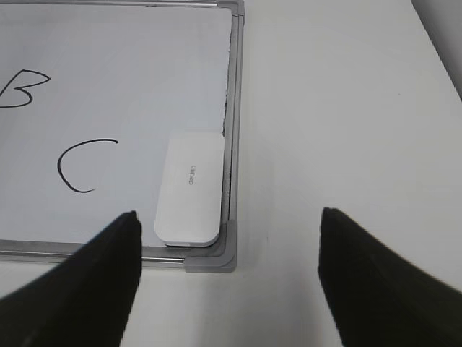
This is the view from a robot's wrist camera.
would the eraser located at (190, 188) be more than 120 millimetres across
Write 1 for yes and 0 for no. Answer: 0
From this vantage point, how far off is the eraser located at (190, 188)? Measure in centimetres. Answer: It's about 36.9 centimetres away.
